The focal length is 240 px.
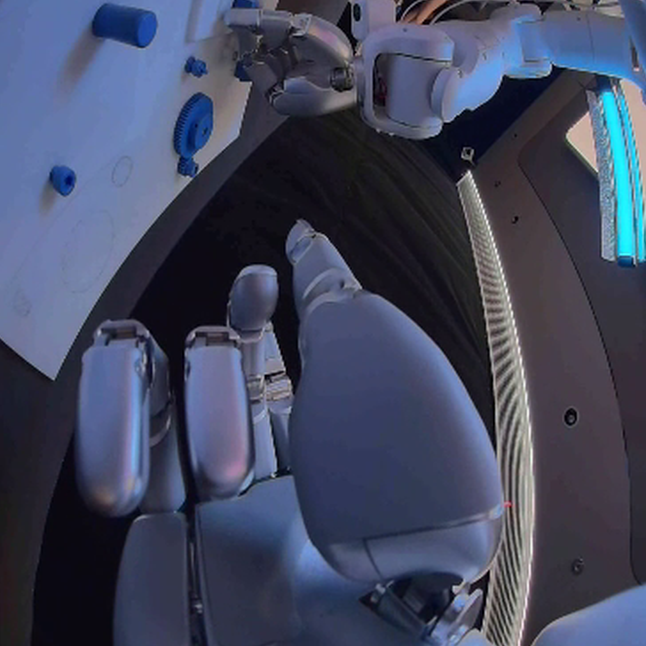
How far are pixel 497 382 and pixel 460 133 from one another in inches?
103.50

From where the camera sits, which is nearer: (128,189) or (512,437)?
(128,189)

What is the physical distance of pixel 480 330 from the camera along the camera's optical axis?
1406 millimetres

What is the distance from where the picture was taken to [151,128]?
0.489 ft

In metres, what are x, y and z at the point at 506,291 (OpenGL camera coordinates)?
(1.365, 0.195, -1.469)

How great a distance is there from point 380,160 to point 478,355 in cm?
121.5

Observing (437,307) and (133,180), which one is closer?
(133,180)

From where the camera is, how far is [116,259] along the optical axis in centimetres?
18.2

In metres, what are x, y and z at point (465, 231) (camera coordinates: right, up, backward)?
(1.399, 0.724, -2.042)

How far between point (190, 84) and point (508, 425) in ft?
5.319

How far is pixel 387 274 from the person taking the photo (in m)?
1.026

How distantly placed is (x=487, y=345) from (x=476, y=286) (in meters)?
0.427

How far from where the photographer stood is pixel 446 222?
1.767m

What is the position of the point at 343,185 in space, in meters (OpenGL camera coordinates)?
(0.102, 0.544, -1.105)

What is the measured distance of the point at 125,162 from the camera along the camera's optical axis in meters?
0.138

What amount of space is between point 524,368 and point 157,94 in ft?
5.642

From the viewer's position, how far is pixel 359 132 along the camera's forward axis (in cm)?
153.0

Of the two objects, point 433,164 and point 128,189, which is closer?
point 128,189

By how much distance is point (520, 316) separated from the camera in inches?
50.78

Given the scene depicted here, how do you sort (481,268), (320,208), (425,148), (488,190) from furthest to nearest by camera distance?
(425,148) > (488,190) > (481,268) > (320,208)

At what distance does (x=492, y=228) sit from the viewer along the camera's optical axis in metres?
1.859

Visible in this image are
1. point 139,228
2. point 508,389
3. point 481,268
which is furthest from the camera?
point 481,268

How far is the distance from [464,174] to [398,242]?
2.511 meters
